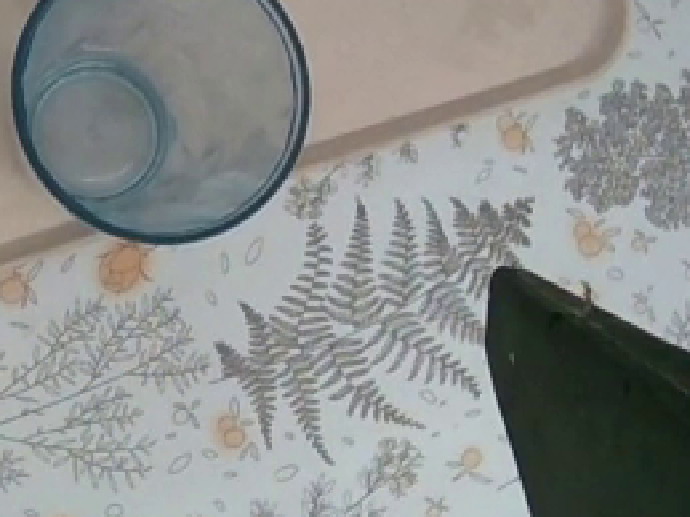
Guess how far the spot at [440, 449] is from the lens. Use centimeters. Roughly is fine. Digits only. 47
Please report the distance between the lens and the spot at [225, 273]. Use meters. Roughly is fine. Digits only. 0.43
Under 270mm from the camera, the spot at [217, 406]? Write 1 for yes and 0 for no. 0
